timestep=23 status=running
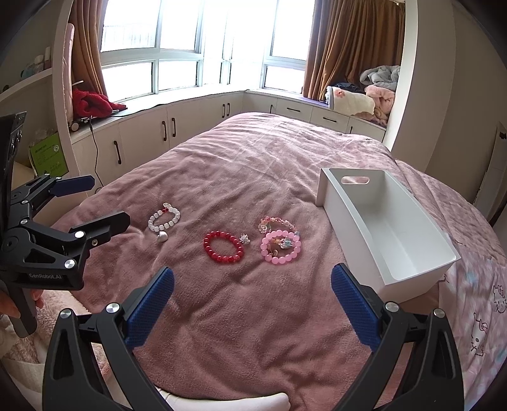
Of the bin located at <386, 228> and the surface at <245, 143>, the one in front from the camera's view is the bin located at <386, 228>.
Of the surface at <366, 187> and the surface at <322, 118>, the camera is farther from the surface at <322, 118>.
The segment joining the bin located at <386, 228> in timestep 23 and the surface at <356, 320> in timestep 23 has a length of 39.5 centimetres.
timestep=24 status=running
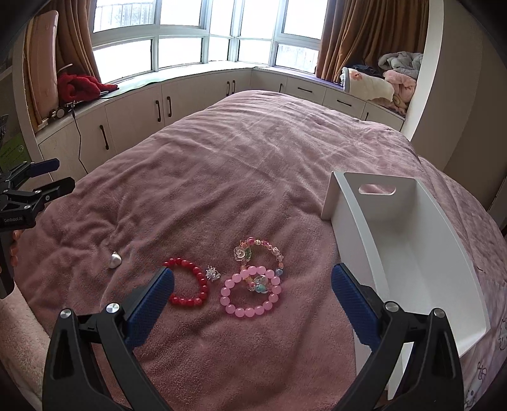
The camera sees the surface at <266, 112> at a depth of 60.0 centimetres.
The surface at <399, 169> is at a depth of 40.1 centimetres.
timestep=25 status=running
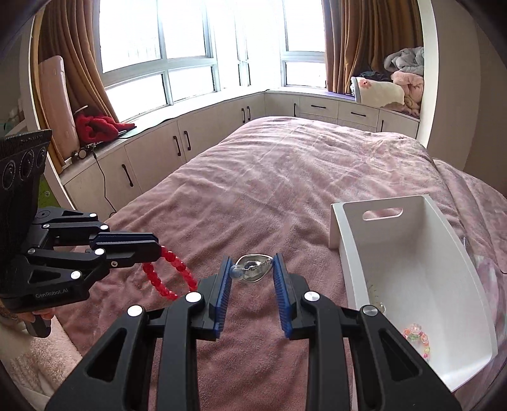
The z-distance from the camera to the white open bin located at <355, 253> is 19.7 centimetres.
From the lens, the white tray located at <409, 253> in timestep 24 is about 26.0 centimetres away.
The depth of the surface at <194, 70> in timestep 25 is 157.7 centimetres.
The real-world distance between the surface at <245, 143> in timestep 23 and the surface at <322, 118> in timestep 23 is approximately 133.4 centimetres.
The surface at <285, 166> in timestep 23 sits 55.1 centimetres from the camera.
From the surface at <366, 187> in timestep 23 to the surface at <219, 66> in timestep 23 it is 265.7 centimetres.
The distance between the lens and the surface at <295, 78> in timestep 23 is 198.5 centimetres.
